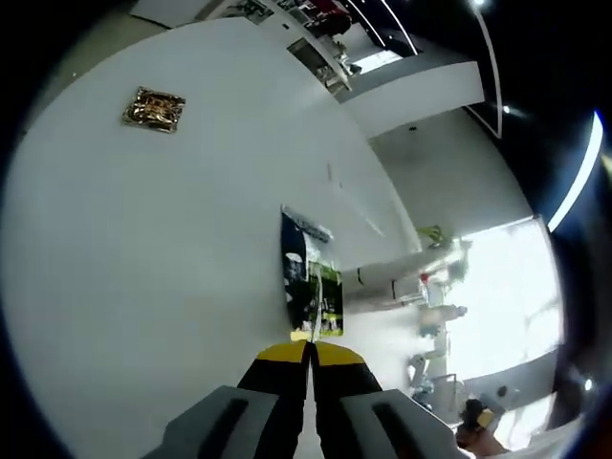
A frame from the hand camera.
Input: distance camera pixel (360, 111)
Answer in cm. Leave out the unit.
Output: 204.4
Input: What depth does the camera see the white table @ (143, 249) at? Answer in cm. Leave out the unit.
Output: 10.7
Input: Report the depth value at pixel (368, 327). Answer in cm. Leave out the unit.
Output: 35.8
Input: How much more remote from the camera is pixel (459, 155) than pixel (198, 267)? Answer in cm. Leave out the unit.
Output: 196.1
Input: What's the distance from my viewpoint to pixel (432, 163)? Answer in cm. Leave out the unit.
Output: 234.4
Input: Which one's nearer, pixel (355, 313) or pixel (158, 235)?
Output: pixel (158, 235)
